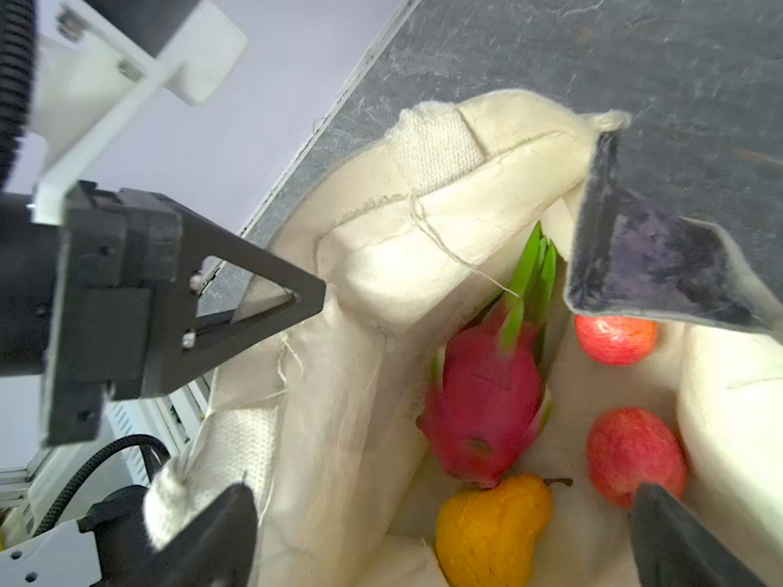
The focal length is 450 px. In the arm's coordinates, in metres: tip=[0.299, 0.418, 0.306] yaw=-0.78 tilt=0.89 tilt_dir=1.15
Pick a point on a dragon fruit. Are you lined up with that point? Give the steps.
Dragon fruit: at (487, 404)
Going straight down, the gripper lands at: (582, 452)
Gap right in the image ≈ -0.054 m
Gap up in the image ≈ 0.031 m
Image right, in the arm's axes = (cos(yaw), sin(yaw)) = (cos(-0.78), sin(-0.78)) = (0.711, -0.703)
Image up, in the arm's axes = (-sin(yaw), cos(yaw)) = (0.703, 0.711)
Move = gap right * image right + gap up * image up = -0.054 * (0.711, -0.703) + 0.031 * (0.703, 0.711) = (-0.017, 0.060) m
Goal = tip + move = (0.299, 0.418) + (-0.017, 0.060) = (0.282, 0.478) m
Length of the move = sqrt((-0.017)^2 + 0.060^2) = 0.062 m
Lined up (within 0.02 m)? 0.062 >= 0.02, so no
